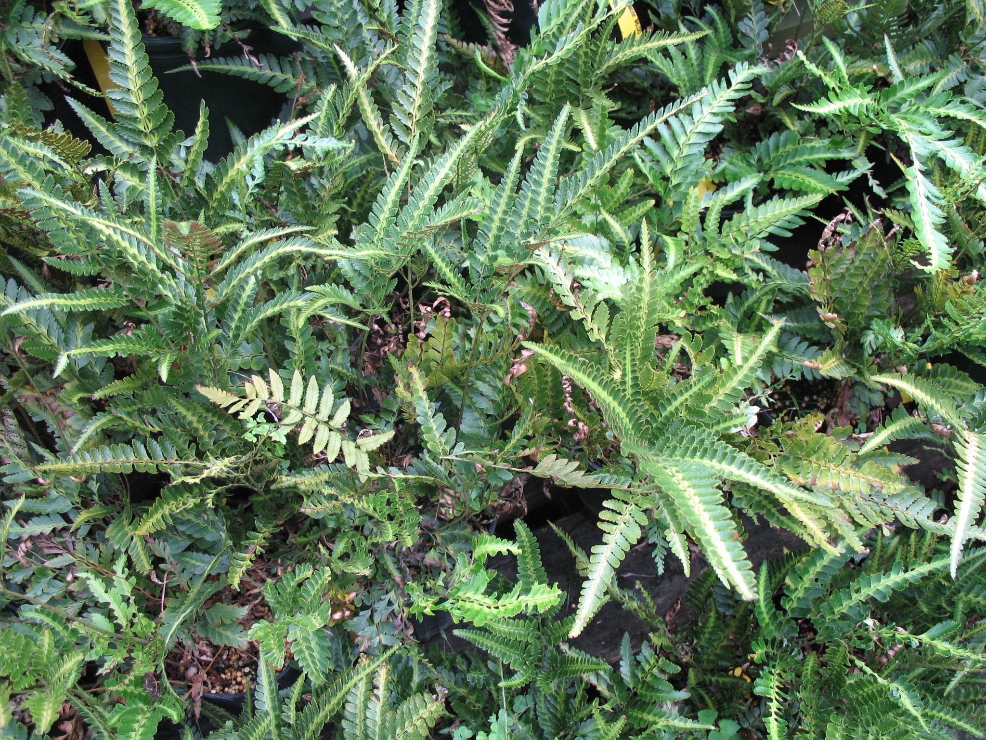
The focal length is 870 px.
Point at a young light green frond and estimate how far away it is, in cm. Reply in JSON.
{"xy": [121, 461], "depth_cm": 64.0}
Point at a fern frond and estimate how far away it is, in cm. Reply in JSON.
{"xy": [607, 557], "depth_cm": 61.8}
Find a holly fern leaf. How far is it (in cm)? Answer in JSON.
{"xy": [300, 414], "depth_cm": 62.8}
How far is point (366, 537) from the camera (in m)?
0.73
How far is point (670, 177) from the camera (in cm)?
85.0
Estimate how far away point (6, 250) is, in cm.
75.1
